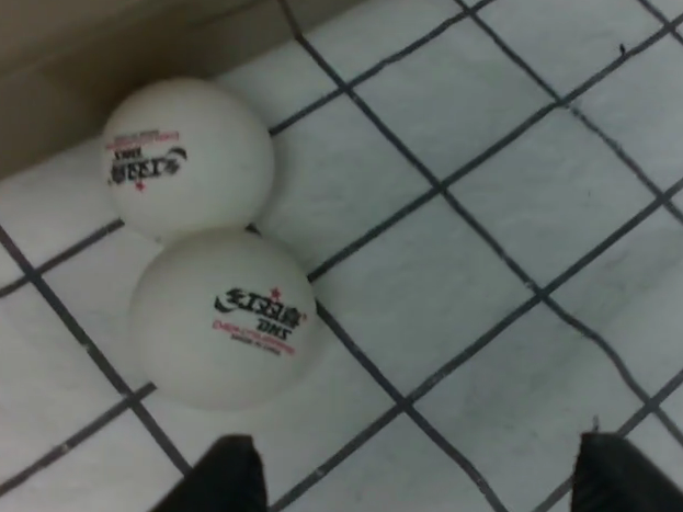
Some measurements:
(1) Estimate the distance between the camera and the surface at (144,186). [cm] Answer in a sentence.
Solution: The camera is separated from the surface at (144,186) by 21.7 cm.
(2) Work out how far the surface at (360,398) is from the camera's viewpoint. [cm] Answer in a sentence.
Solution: The distance from the camera to the surface at (360,398) comes out to 23.0 cm.
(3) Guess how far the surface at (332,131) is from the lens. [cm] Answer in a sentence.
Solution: Seen from the camera, the surface at (332,131) lies at a depth of 26.5 cm.
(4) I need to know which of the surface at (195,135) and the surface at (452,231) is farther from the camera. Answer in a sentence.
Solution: Looking at the surface at (195,135) and the surface at (452,231), the one further back is the surface at (452,231).
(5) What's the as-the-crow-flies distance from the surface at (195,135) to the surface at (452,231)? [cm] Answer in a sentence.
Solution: In the real scene, the surface at (195,135) and the surface at (452,231) are separated by 7.4 cm, point to point.
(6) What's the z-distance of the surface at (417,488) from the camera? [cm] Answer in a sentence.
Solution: The depth of the surface at (417,488) is 22.1 cm.
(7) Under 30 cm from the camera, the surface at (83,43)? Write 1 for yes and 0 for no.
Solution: 1
